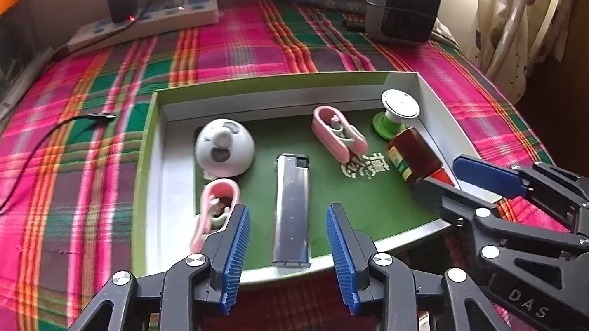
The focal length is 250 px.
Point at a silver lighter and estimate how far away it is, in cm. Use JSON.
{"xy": [293, 191], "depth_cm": 15.9}
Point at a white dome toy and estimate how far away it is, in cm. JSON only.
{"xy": [225, 148], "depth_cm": 16.5}
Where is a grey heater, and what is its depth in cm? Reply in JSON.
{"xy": [404, 4], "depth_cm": 28.7}
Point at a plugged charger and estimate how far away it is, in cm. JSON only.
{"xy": [120, 0], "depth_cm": 27.4}
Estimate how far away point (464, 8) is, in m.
0.497
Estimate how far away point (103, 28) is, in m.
0.291
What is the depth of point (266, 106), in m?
0.210
